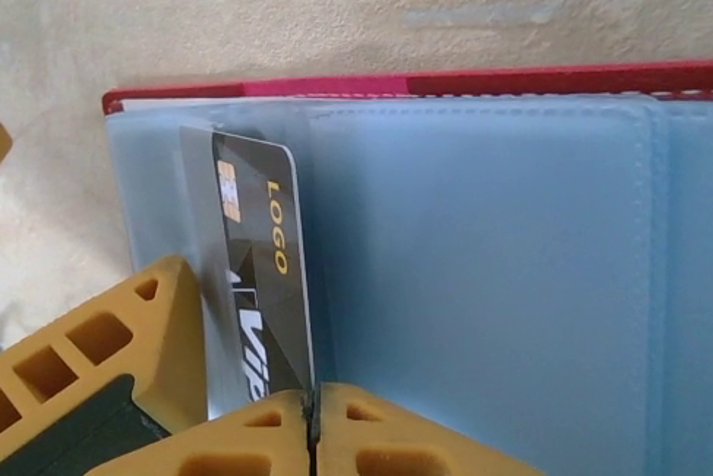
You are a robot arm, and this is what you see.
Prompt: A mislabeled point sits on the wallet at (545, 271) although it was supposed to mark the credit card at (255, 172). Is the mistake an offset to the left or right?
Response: Right.

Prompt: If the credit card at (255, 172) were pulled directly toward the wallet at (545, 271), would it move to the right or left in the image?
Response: Right.

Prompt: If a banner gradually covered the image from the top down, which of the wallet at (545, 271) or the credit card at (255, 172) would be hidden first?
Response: The credit card.

